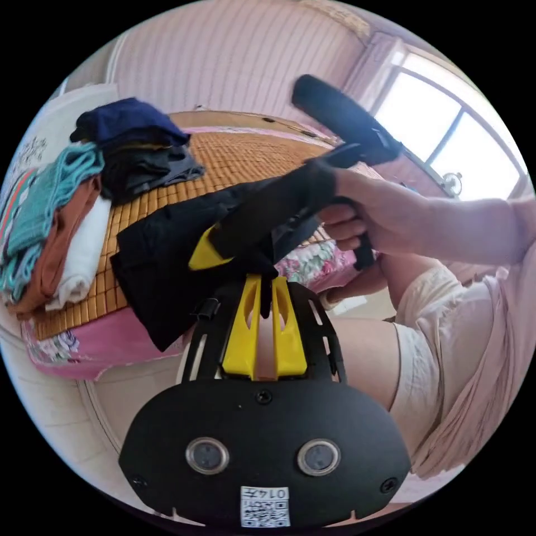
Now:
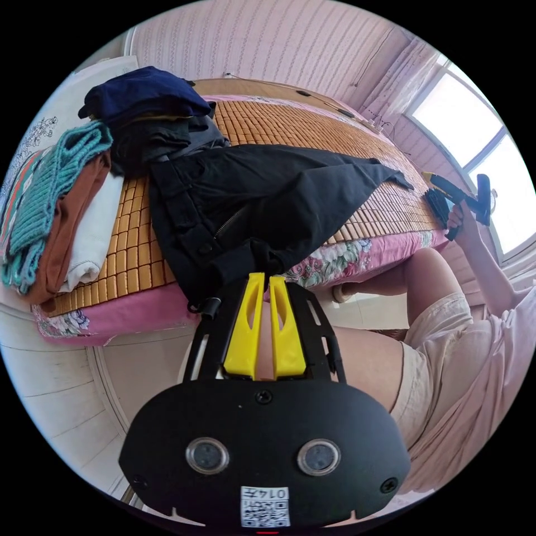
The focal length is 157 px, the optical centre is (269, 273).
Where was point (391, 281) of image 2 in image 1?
[370, 277]
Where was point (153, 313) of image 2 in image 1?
[144, 328]
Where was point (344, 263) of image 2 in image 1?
[320, 262]
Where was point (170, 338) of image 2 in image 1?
[162, 369]
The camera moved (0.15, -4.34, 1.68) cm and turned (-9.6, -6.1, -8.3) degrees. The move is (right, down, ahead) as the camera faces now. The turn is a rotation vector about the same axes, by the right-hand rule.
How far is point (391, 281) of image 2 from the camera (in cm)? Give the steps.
In image 1: (370, 277)
Lens distortion: too large to triangulate
Depth ≈ 56.1 cm
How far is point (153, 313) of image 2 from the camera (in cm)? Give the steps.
In image 1: (144, 328)
Lens distortion: too large to triangulate
Depth ≈ 22.2 cm
